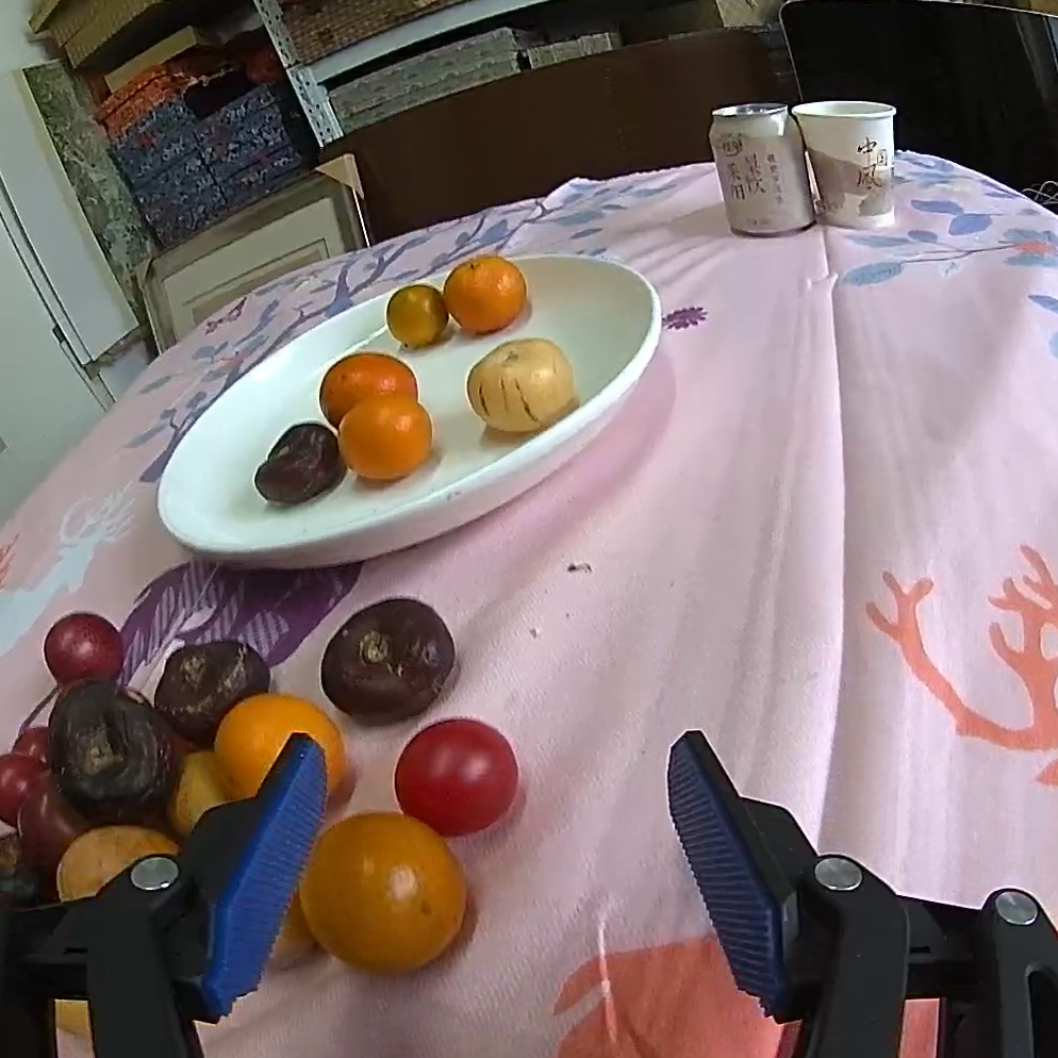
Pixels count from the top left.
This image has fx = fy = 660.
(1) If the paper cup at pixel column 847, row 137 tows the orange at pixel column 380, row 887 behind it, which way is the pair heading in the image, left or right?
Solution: Right
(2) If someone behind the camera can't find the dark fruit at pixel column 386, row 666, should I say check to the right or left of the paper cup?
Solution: Left
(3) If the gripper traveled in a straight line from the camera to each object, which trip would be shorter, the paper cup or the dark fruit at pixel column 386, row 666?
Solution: The dark fruit
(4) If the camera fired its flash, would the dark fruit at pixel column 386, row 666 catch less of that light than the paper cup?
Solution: No
